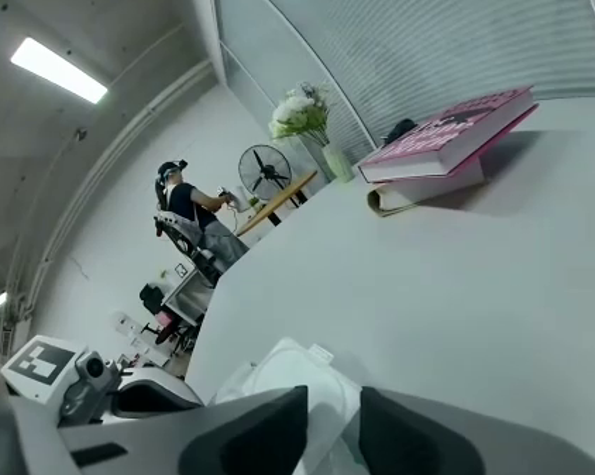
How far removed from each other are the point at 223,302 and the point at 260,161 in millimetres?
2820

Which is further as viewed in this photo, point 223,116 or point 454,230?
point 223,116

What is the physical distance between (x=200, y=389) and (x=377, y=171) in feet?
1.339

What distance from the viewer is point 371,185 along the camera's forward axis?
0.476m

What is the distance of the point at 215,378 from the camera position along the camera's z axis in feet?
0.859

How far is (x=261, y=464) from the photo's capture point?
0.171 feet

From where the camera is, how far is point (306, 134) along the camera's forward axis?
624 millimetres

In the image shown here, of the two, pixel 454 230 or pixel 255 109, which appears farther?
pixel 255 109

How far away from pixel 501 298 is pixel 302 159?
2694mm

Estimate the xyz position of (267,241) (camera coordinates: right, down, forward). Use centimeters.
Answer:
(-10.2, 1.3, 72.5)

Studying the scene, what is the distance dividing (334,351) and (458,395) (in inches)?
4.20

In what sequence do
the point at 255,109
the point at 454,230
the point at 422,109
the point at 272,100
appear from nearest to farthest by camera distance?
the point at 454,230 < the point at 422,109 < the point at 272,100 < the point at 255,109

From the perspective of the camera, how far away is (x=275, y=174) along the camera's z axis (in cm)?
306.8

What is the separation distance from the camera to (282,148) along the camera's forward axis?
300.8 cm

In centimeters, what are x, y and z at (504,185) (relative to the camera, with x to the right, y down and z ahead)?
(22.4, -7.2, 17.5)

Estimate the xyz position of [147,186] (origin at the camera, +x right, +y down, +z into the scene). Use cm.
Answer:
(-237.2, -87.4, 317.9)

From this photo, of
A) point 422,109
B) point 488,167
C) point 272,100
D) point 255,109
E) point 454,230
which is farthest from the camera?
point 255,109

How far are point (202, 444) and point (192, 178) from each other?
3.690m

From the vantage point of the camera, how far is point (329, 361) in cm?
15.7

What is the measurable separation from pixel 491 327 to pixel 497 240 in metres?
0.086

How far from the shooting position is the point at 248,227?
1897 millimetres

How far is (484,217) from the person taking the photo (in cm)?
16.2

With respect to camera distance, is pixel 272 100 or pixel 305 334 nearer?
pixel 305 334
